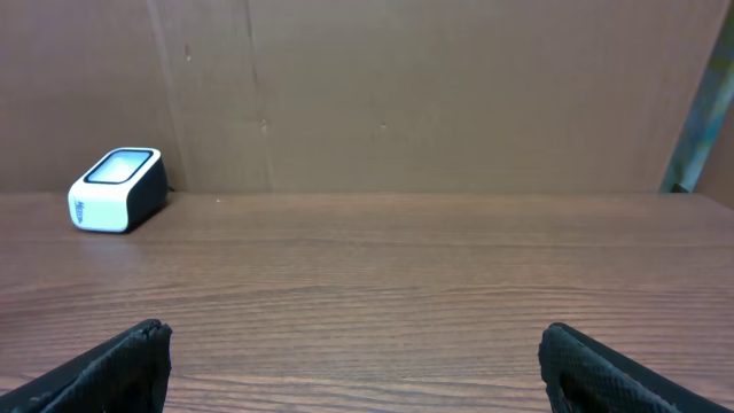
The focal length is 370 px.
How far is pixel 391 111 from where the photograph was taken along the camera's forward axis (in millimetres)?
584

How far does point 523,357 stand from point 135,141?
645 mm

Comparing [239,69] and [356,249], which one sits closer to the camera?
[356,249]

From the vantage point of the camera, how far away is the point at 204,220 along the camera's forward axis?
21.82 inches

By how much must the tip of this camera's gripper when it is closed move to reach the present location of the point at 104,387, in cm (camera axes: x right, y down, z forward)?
(-4.9, 0.0, -2.5)

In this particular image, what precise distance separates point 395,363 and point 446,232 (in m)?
0.239

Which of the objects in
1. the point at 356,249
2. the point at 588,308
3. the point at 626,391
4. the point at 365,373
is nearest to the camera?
the point at 626,391

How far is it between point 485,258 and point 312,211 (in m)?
0.266

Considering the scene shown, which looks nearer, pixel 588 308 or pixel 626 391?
pixel 626 391

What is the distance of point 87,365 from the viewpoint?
0.067 metres

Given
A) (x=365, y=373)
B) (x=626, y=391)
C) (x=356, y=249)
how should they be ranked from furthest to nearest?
(x=356, y=249) > (x=365, y=373) > (x=626, y=391)

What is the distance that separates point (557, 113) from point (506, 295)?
0.339 m

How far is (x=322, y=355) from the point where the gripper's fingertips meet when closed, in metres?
0.250

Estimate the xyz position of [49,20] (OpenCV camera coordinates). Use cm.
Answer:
(-46.1, -27.2, 54.2)

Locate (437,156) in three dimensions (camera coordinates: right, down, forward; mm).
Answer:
(121, -80, 613)

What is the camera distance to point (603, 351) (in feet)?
0.247

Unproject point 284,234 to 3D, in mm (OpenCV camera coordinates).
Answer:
(-108, 41, 512)

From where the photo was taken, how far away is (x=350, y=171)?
628 millimetres

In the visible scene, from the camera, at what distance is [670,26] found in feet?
1.705

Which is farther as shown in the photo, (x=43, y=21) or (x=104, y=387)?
(x=43, y=21)

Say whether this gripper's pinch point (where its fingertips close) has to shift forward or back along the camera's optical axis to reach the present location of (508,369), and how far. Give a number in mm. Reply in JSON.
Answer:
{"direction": "forward", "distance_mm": 211}

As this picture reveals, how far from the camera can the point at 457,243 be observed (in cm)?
48.6

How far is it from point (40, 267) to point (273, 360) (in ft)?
1.130

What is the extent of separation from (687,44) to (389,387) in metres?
0.628

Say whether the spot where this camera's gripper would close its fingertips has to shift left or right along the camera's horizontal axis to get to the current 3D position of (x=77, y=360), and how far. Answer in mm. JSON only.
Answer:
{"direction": "left", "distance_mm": 53}

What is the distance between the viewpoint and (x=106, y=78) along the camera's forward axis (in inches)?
22.67

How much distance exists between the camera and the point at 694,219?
542 millimetres
